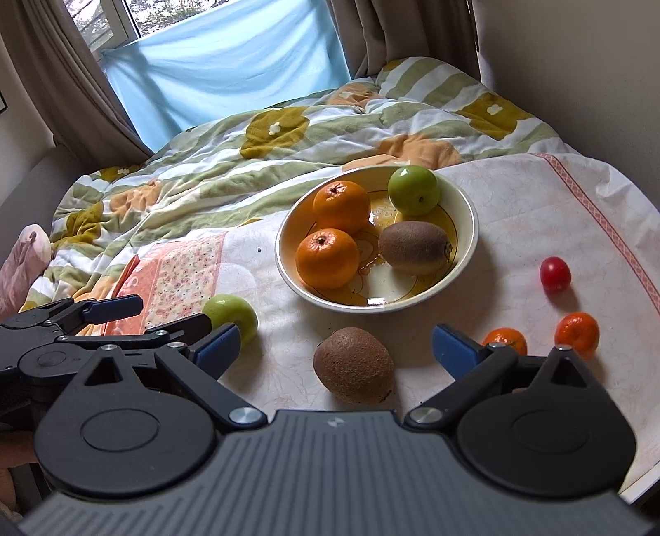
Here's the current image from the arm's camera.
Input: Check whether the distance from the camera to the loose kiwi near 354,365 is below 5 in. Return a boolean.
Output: False
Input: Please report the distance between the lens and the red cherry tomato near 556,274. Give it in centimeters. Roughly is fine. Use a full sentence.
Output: The red cherry tomato near 556,274 sits 22 cm from the camera.
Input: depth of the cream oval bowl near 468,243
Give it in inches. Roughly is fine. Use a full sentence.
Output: The cream oval bowl near 468,243 sits 10 in from the camera.
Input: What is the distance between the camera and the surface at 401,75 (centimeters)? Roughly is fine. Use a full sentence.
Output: The depth of the surface at 401,75 is 100 cm.
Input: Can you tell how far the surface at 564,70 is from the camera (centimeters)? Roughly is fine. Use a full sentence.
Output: From where the picture was taken, the surface at 564,70 is about 64 cm away.
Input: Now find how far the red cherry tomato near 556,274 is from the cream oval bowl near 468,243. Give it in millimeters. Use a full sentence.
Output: The cream oval bowl near 468,243 and the red cherry tomato near 556,274 are 88 mm apart.
